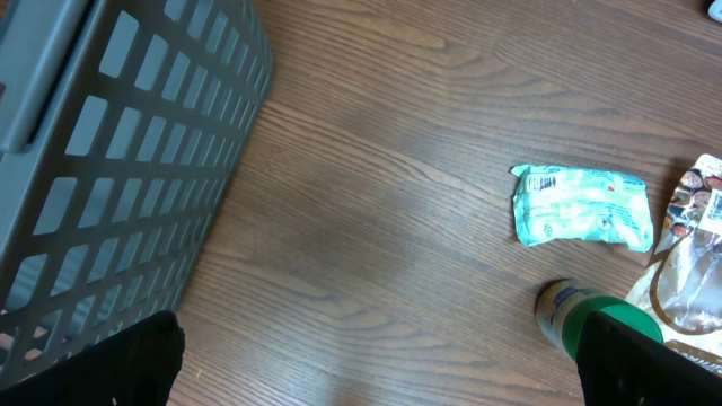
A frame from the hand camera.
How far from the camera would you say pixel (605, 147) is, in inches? 14.3 in
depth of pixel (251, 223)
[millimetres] 391 mm
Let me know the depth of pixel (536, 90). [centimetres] 36.6 cm
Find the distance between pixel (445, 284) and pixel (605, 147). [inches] 8.3 in
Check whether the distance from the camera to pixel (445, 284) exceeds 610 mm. no
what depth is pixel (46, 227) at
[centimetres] 15.1 cm
